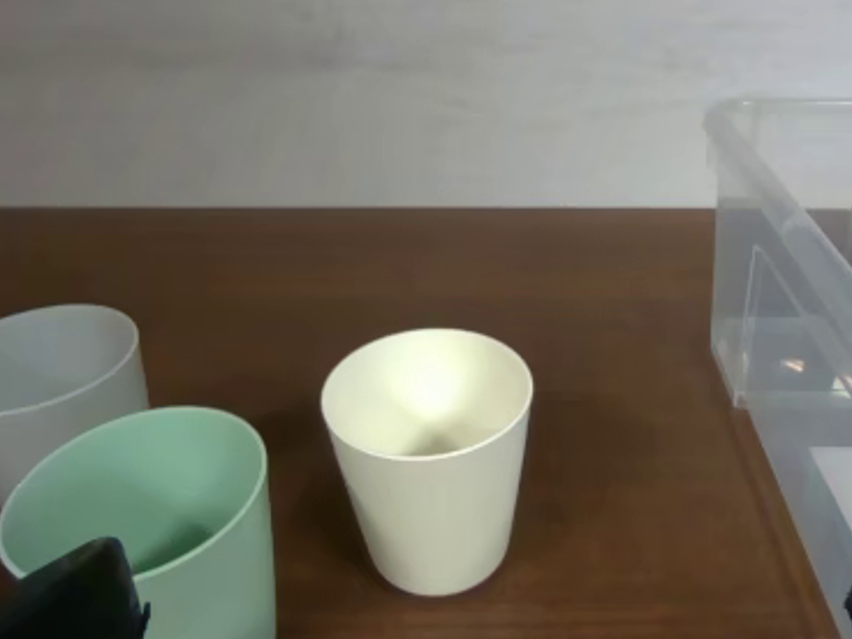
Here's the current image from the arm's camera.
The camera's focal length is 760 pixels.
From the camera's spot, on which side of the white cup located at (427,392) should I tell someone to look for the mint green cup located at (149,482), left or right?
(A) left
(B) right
A
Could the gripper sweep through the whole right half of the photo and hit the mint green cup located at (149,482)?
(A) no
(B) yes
A
